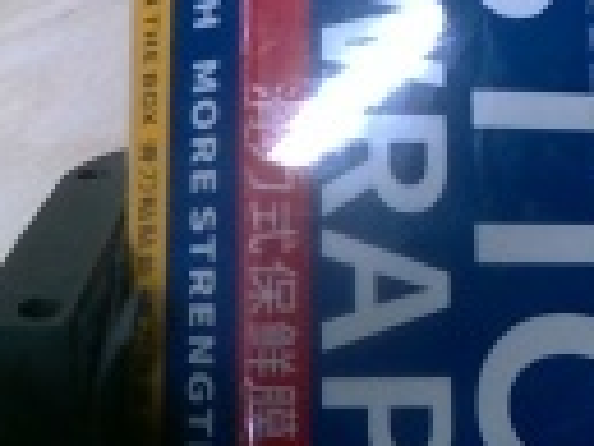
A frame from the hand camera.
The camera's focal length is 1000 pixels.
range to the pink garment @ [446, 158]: not in view
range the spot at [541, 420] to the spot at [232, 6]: 4 centimetres
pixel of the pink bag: not in view
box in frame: yes
